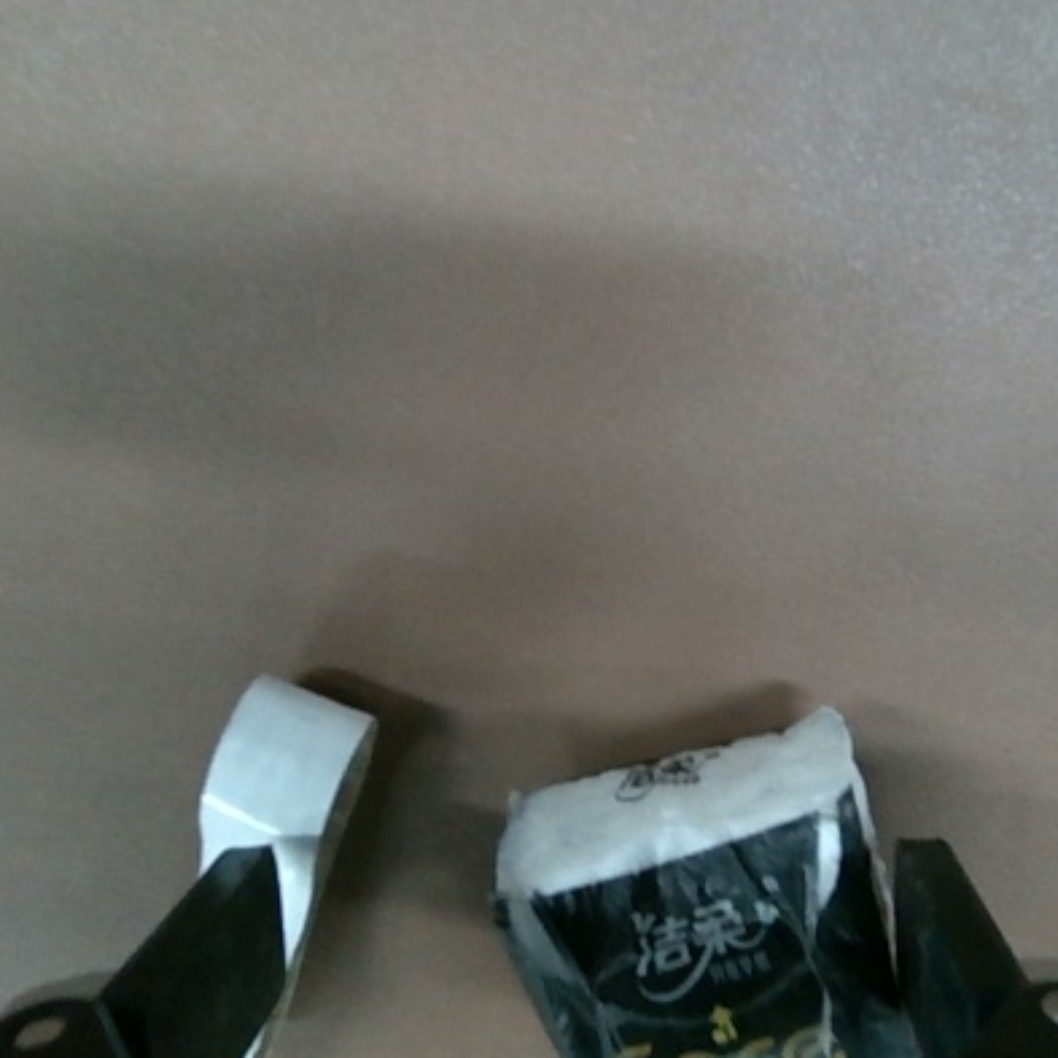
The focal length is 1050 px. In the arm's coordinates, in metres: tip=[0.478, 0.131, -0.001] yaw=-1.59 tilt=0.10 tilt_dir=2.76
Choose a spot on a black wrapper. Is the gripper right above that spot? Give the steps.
Black wrapper: pixel (690, 967)
Where the gripper would land: (589, 862)
Offset right in the image ≈ 0.016 m
Offset up in the image ≈ 0.002 m
Image right, in the arm's axes = (cos(yaw), sin(yaw)) = (cos(-1.59), sin(-1.59)) = (-0.019, -1.000)
Image up, in the arm's axes = (-sin(yaw), cos(yaw)) = (1.000, -0.019)
Move = offset right × image right + offset up × image up = 0.016 × (-0.019, -1.000) + 0.002 × (1.000, -0.019) = (0.002, -0.016) m
Goal = tip + move = (0.478, 0.131) + (0.002, -0.016) = (0.480, 0.115) m
Length of the move = √(0.002² + (-0.016)²) = 0.016 m
Lined up (within 0.02 m)? 0.016 < 0.02, so yes
